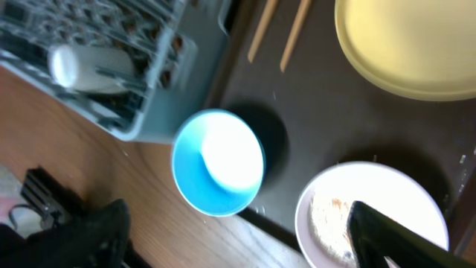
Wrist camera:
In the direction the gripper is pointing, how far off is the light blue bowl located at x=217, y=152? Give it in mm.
215 millimeters

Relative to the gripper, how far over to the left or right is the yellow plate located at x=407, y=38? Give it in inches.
6.8 inches to the right

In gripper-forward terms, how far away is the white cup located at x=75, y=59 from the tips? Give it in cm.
24.3 centimeters

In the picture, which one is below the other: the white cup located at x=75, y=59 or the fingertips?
the fingertips

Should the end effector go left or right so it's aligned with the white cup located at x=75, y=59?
left

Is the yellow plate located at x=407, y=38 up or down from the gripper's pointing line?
up

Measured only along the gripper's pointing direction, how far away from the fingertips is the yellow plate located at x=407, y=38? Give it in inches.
7.4 inches

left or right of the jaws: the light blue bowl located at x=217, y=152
left

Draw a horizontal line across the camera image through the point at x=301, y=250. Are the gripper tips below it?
no

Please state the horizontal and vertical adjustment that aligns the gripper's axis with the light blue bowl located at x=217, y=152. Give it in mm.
26 millimeters to the left and 90 millimeters down

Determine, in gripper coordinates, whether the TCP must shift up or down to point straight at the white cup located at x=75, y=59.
up

